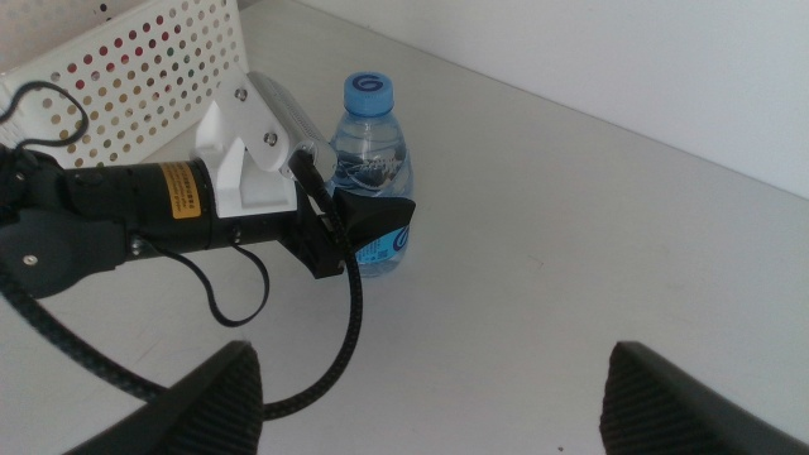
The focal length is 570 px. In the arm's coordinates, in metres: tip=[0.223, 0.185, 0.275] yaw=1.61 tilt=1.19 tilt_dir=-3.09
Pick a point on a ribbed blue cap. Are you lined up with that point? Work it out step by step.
Ribbed blue cap: pixel (369, 86)
Spot straight below the gripper: below the image
Offset right in the image ≈ -0.031 m
Offset up in the image ≈ 0.258 m
Image right, in the arm's axes = (cos(yaw), sin(yaw)) = (cos(1.61), sin(1.61)) = (-0.039, 0.999)
Image up, in the arm's axes = (-sin(yaw), cos(yaw)) = (-0.999, -0.039)
Move = offset right · image right + offset up · image up = -0.031 · (-0.039, 0.999) + 0.258 · (-0.999, -0.039) = (-0.257, -0.041) m
Goal = tip + move = (0.223, 0.185) + (-0.257, -0.041) = (-0.034, 0.144) m
Distance to move = √((-0.257)² + (-0.041)²) = 0.260 m
Lined up (within 0.02 m)? 0.260 ≥ 0.02, so no
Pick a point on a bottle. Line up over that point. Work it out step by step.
Bottle: pixel (374, 171)
Spot straight below the gripper: below the image
Offset right in the image ≈ -0.030 m
Offset up in the image ≈ 0.235 m
Image right, in the arm's axes = (cos(yaw), sin(yaw)) = (cos(1.61), sin(1.61)) = (-0.039, 0.999)
Image up, in the arm's axes = (-sin(yaw), cos(yaw)) = (-0.999, -0.039)
Move = offset right · image right + offset up · image up = -0.030 · (-0.039, 0.999) + 0.235 · (-0.999, -0.039) = (-0.234, -0.039) m
Goal = tip + move = (0.223, 0.185) + (-0.234, -0.039) = (-0.011, 0.146) m
Distance to move = √((-0.234)² + (-0.039)²) = 0.237 m
Already lined up (within 0.02 m)? 0.237 ≥ 0.02, so no
